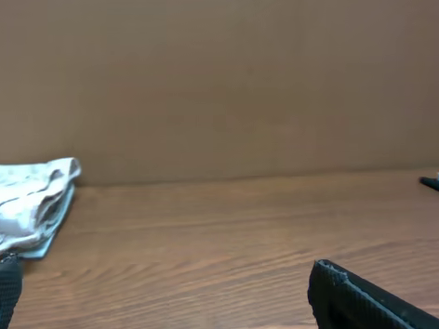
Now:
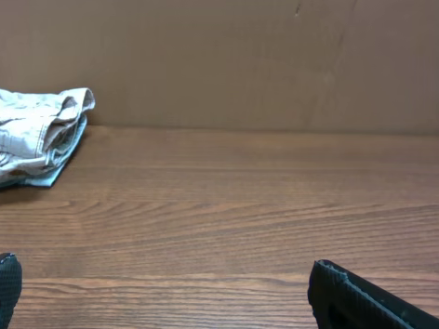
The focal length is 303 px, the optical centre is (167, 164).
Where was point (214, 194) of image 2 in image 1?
[194, 250]
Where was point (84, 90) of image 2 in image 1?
[69, 160]
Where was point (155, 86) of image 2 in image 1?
[135, 148]
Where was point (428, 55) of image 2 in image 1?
[373, 102]
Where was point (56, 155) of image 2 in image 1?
[47, 227]
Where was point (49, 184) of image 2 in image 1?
[41, 255]
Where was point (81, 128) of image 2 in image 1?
[69, 195]
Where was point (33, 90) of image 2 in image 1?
[21, 159]
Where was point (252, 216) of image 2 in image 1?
[230, 270]
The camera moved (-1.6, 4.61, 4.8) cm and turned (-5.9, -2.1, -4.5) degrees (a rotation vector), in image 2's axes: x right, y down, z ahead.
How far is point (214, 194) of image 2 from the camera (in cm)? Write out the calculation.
Same point in image 1: (194, 250)
Lens distortion: small
With the camera's turn undone = (194, 250) rotated by (5.9, 2.1, 4.5) degrees = (199, 220)
Shift in y = 220 - 194 = 26 px
Pixels from centre = 220 - 164 = 56 px
Depth = (focal length * move down - pixels from centre * move ahead) / shift = (303 * 4.61 - 56 * 4.8) / 26 = (1396.83 - 268.8) / 26 = 1128.03 / 26 = 43.4 cm
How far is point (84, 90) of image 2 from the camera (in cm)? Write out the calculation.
Same point in image 1: (69, 160)
Lens distortion: small
With the camera's turn undone = (69, 160) rotated by (5.9, 2.1, 4.5) degrees = (82, 122)
Shift in y = 122 - 90 = 32 px
Pixels from centre = 122 - 164 = -42 px
Depth = (focal length * move down - pixels from centre * move ahead) / shift = (303 * 4.61 - (-42) * 4.8) / 32 = (1396.83 - (-201.6)) / 32 = 1598.43 / 32 = 50.0 cm
